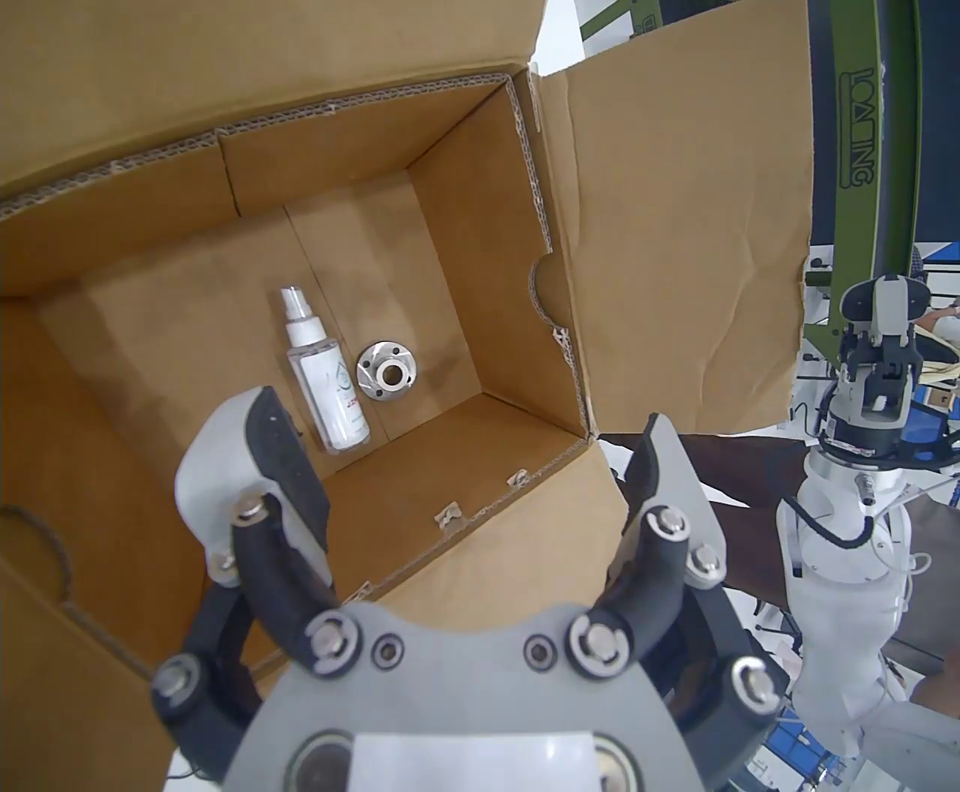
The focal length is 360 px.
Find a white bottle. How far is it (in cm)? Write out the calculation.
Position in the image: (315, 355)
Endpoints: (287, 286), (352, 447)
Size in pixels = √((352 - 287)² + (447 - 286)²) = 174 px
Real size ≈ 11.9 cm
Distance from the camera = focal length × real size / size in pixels = 360 × 11.9 / 174 = 24.6 cm
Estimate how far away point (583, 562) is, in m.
0.231
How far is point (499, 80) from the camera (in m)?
0.165
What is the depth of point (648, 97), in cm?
14.9
